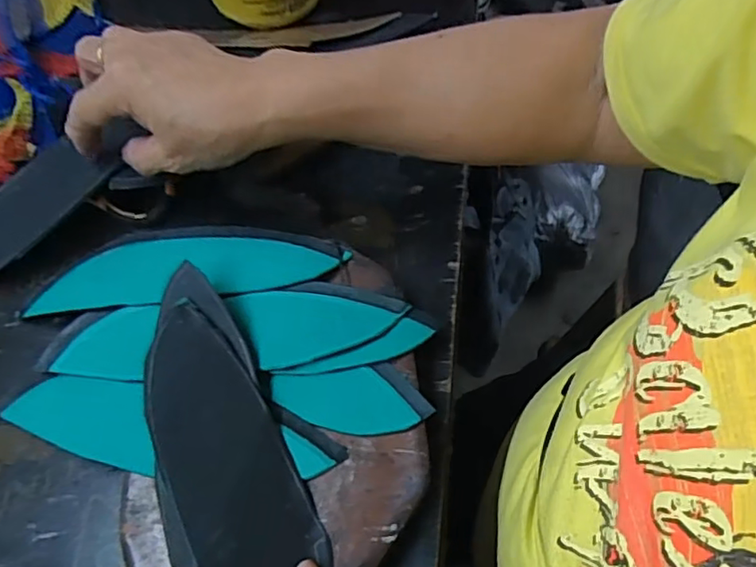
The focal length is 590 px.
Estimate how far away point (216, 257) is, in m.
0.379
